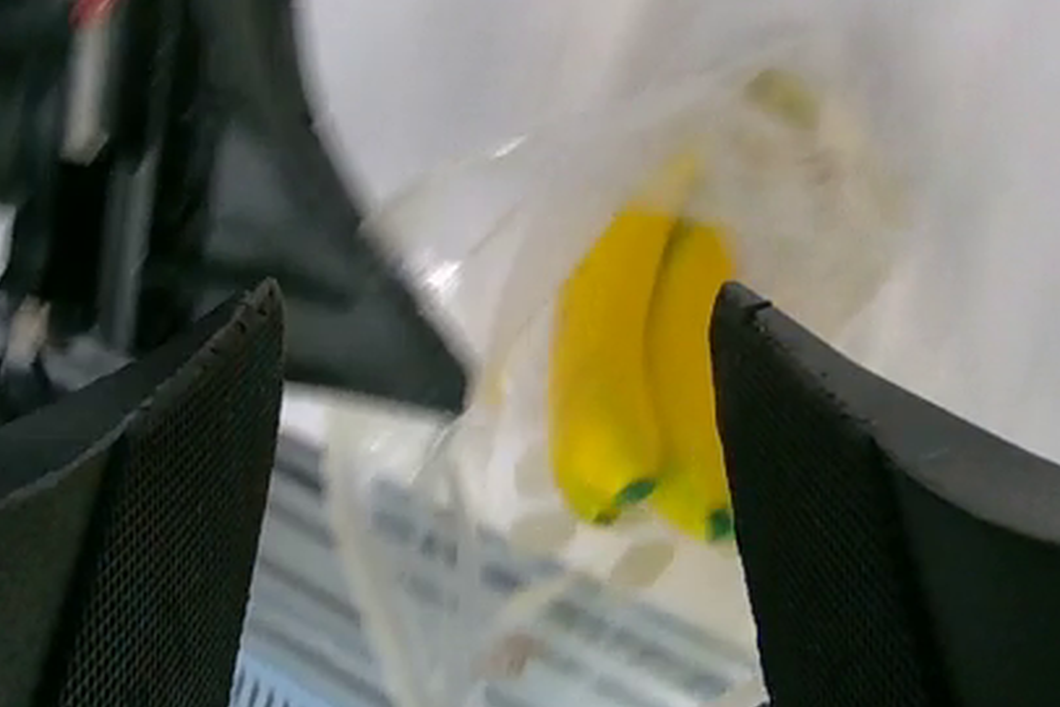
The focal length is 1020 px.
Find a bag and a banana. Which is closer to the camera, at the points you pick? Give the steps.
Bag: pixel (486, 656), depth ~ 47.6 cm
Banana: pixel (630, 369), depth ~ 38.9 cm
Depths: 38.9 < 47.6
Answer: banana
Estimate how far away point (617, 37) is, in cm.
50.2
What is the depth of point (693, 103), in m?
0.477
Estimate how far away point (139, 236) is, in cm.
22.6
